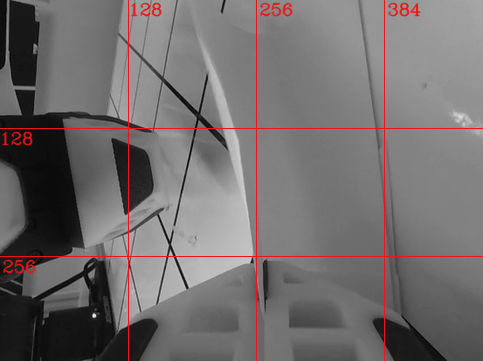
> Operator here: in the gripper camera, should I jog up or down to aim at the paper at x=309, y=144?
up
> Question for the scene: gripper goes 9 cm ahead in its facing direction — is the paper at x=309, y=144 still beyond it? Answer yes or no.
No.
